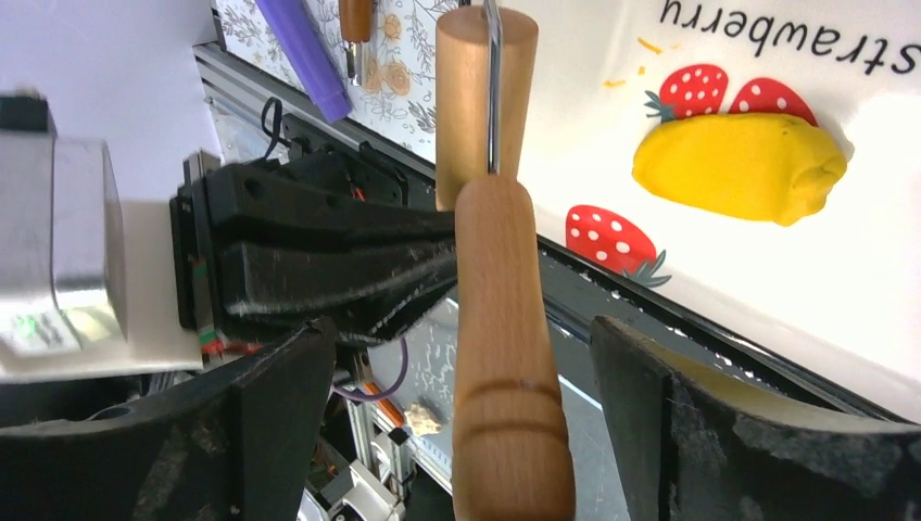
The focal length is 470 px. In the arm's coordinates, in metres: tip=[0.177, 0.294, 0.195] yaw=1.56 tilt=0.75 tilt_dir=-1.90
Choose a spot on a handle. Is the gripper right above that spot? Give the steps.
Handle: pixel (505, 358)
Where the gripper would land: (683, 144)
Offset right in the picture ≈ 0.025 m (measured in the arm's xy plane; from this camera angle, the point appears left of the landing spot)
Offset up in the picture ≈ 0.012 m (measured in the arm's xy plane; from this camera angle, the point appears below the landing spot)
Picture right, in the arm's axes = (cos(yaw), sin(yaw)) = (cos(1.56), sin(1.56)) = (0.011, 1.000)
Picture up, in the arm's axes = (-sin(yaw), cos(yaw)) = (-1.000, 0.011)
Move = offset right · picture right + offset up · picture up = 0.025 · (0.011, 1.000) + 0.012 · (-1.000, 0.011) = (-0.012, 0.025) m
New position = tip + move = (0.177, 0.294) + (-0.012, 0.025) = (0.165, 0.319) m
Distance to move = √((-0.012)² + 0.025²) = 0.028 m
Lined up (within 0.02 m)? 0.028 ≥ 0.02, so no
